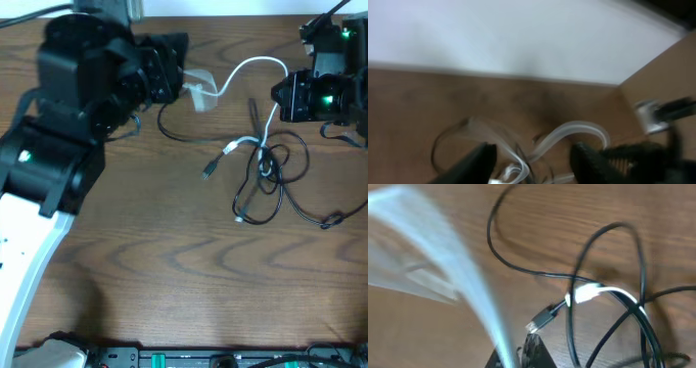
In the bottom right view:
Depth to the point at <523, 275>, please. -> The distance from the camera to the point at <523, 275> is 40.4cm.
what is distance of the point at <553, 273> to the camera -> From the lens, the point at <553, 273> is about 38.7cm away.
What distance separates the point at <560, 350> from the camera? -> The point at <560, 350> sits 37.4cm from the camera.
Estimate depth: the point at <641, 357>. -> Along the camera's viewing axis, the point at <641, 357> is 33.9cm out.
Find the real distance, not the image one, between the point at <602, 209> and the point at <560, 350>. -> A string stretched from the point at <602, 209> to the point at <560, 350> would measure 17.4cm.
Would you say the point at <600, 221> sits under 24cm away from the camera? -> no
